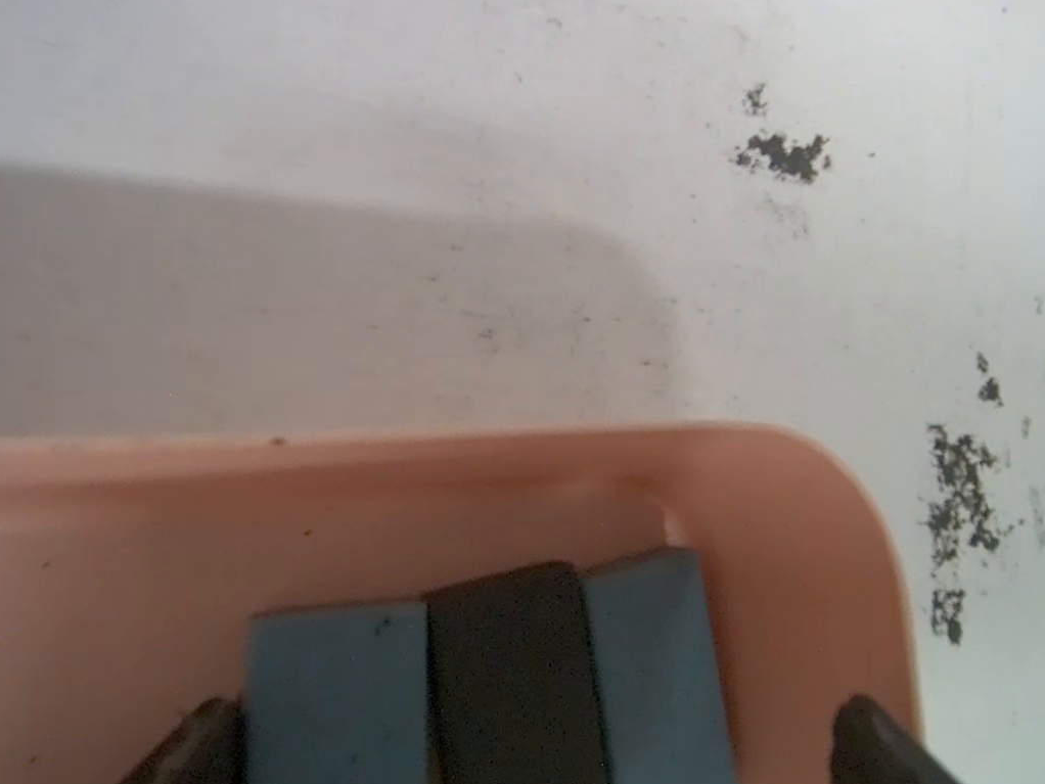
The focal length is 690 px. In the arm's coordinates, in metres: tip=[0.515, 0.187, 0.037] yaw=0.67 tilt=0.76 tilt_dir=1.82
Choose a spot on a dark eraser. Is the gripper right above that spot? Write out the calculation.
Dark eraser: pixel (521, 755)
Where the gripper would land: (519, 716)
Error right in the picture ~ 0.000 m
Error up in the picture ~ -0.005 m
Picture right, in the arm's axes = (cos(yaw), sin(yaw)) = (cos(0.67), sin(0.67)) = (0.784, 0.621)
Picture up, in the arm's axes = (-sin(yaw), cos(yaw)) = (-0.621, 0.784)
Move = error right * picture right + error up * picture up = 0.000 * (0.784, 0.621) + (-0.005) * (-0.621, 0.784) = (0.003, -0.004) m
New position = tip + move = (0.515, 0.187) + (0.003, -0.004) = (0.518, 0.183) m
Length of the move = sqrt(0.003**2 + (-0.004)**2) = 0.005 m
Lined up (within 0.02 m)? 0.005 < 0.02, so yes
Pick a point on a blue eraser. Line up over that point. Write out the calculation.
Blue eraser: pixel (337, 684)
Where the gripper would land: (519, 716)
Error right in the picture ~ -0.028 m
Error up in the picture ~ 0.007 m
Picture right, in the arm's axes = (cos(yaw), sin(yaw)) = (cos(0.67), sin(0.67)) = (0.784, 0.621)
Picture up, in the arm's axes = (-sin(yaw), cos(yaw)) = (-0.621, 0.784)
Move = error right * picture right + error up * picture up = -0.028 * (0.784, 0.621) + 0.007 * (-0.621, 0.784) = (-0.026, -0.012) m
New position = tip + move = (0.515, 0.187) + (-0.026, -0.012) = (0.489, 0.175) m
Length of the move = sqrt((-0.026)**2 + (-0.012)**2) = 0.029 m
Lined up before the move (within 0.02 m)? 0.029 >= 0.02, so no
